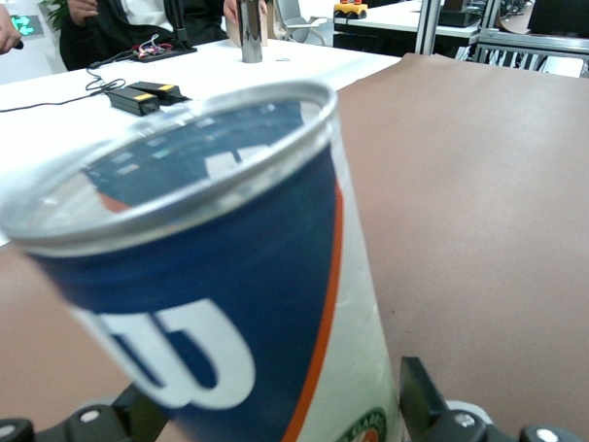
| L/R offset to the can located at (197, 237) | Left by 1.4 cm. |
